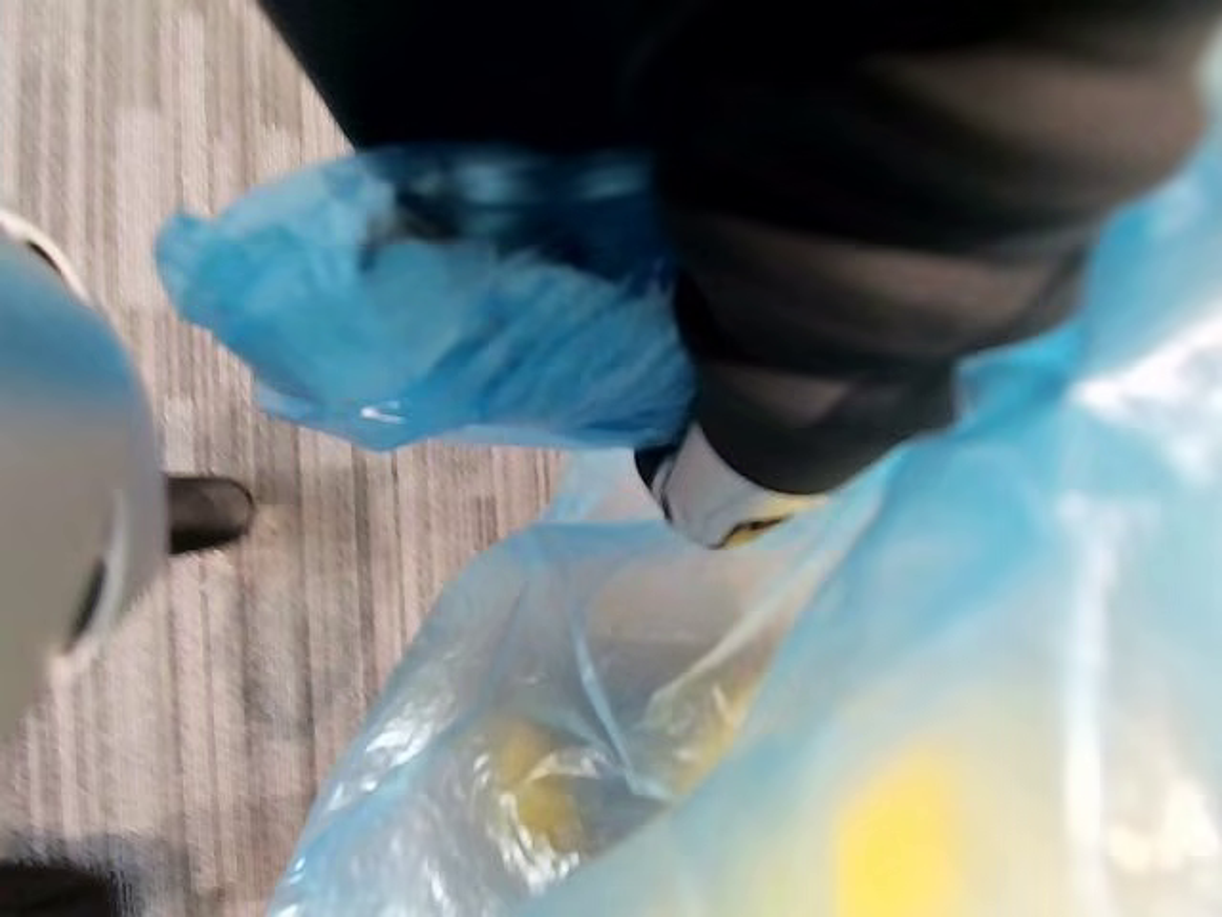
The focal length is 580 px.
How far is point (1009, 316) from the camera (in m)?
0.06
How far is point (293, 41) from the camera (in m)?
0.06
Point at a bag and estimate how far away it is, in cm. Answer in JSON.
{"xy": [409, 295], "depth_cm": 7.7}
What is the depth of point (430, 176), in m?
0.07
